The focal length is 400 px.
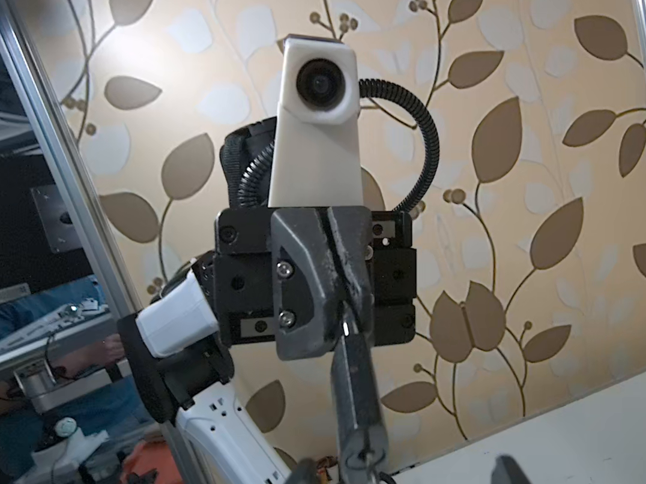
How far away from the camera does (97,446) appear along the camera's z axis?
1302 millimetres

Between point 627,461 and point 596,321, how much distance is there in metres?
0.28

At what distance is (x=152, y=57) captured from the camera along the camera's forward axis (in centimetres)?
73.1

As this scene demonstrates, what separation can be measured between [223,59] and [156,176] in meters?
0.21

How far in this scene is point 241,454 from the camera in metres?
0.47

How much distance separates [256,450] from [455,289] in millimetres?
436

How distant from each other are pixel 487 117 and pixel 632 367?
0.57 meters

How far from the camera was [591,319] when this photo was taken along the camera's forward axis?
72.0 centimetres

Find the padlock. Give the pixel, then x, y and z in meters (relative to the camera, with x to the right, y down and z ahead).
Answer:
[355,385], at (0.009, 0.035, 0.105)

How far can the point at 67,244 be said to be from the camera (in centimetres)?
87.7

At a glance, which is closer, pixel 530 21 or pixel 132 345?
pixel 132 345

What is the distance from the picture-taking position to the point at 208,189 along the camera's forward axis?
2.454 feet

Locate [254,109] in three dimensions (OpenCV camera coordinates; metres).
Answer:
(-0.105, -0.211, 0.727)

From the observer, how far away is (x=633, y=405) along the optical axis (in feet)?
1.95

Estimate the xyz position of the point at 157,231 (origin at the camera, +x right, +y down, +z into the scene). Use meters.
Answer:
(-0.268, -0.017, 0.763)

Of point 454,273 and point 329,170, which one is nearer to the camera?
point 329,170

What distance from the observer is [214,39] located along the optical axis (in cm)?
72.0

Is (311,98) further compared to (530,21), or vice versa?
(530,21)
